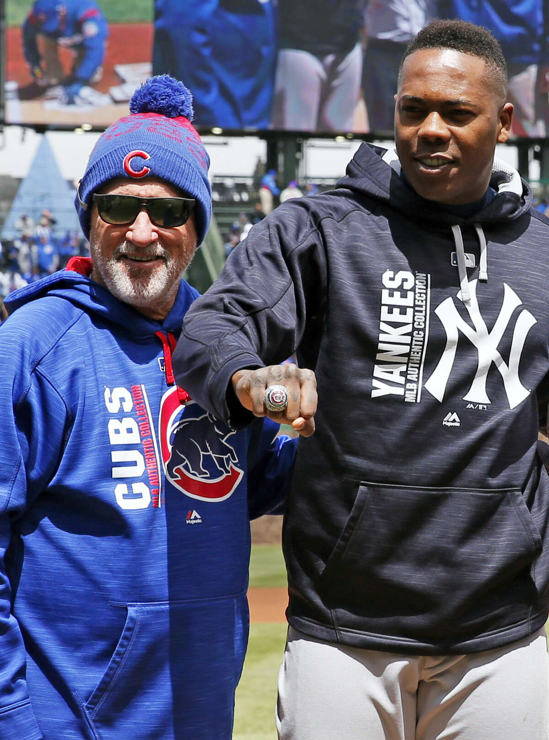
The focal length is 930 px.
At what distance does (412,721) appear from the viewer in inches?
66.3

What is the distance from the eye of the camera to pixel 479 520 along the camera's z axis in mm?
1631

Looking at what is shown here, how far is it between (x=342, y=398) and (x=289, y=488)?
8.9 inches

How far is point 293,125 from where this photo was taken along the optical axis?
22.7 metres

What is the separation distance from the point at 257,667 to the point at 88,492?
2799mm

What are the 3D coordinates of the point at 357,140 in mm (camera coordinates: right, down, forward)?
(2201, -6121, 24719)

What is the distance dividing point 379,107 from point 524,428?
22.3 meters

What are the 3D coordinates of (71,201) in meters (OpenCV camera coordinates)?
(-4.48, -3.71, 20.44)

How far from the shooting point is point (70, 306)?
5.89ft

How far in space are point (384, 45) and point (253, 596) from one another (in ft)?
66.2

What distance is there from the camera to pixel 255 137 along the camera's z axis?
23.5 metres

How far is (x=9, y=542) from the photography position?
5.38 feet

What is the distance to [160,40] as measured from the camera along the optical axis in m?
22.5

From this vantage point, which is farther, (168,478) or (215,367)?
(168,478)

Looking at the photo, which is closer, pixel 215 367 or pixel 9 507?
pixel 215 367

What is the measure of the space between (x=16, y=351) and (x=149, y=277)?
326 mm

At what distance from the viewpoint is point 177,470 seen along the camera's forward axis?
1.75m

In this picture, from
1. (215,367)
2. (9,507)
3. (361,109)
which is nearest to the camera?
(215,367)

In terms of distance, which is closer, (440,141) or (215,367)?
(215,367)

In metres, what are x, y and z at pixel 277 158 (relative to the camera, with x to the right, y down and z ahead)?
(0.07, -5.34, 23.38)

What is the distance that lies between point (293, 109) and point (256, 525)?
732 inches

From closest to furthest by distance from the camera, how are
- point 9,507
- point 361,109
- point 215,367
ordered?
point 215,367
point 9,507
point 361,109

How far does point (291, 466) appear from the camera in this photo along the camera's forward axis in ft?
6.37
